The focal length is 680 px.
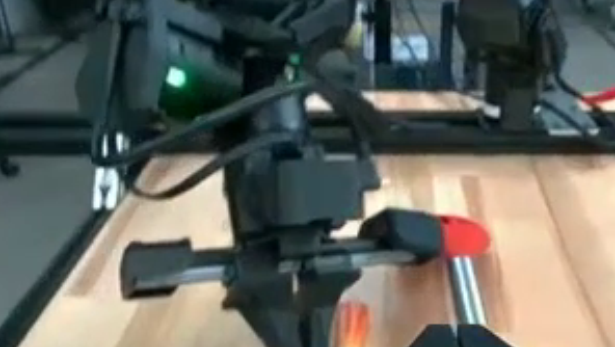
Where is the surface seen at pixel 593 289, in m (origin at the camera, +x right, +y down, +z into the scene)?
(0.201, 0.081, 0.452)

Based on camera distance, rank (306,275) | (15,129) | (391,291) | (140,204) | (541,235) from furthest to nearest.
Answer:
(15,129) > (140,204) > (541,235) > (391,291) > (306,275)

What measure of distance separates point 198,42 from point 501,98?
1.207 ft

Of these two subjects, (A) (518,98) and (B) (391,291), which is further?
(A) (518,98)

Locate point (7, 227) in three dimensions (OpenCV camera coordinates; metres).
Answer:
(-0.943, 0.179, 2.299)

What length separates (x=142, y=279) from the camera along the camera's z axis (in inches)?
14.81

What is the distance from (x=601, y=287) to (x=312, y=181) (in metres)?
0.234

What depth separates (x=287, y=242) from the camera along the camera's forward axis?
391mm

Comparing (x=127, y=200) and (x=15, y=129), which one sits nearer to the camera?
(x=127, y=200)

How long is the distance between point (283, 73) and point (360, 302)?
6.44 inches

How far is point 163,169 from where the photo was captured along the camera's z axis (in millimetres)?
671

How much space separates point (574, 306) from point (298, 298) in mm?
190

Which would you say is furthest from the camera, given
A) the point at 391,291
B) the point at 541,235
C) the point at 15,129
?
the point at 15,129

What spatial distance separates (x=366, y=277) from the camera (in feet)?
1.596

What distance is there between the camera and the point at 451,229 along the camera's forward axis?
18.36 inches

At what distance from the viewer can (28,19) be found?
359.7 cm

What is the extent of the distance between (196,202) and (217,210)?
2.7 centimetres

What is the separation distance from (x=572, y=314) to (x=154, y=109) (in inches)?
11.36

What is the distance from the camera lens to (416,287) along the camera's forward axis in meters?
0.471

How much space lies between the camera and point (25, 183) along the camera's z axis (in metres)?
2.599

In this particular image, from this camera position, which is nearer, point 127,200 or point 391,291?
point 391,291

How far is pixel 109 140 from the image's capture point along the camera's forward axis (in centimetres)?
37.5

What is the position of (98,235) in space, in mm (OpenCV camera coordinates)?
(-163, 51, 563)
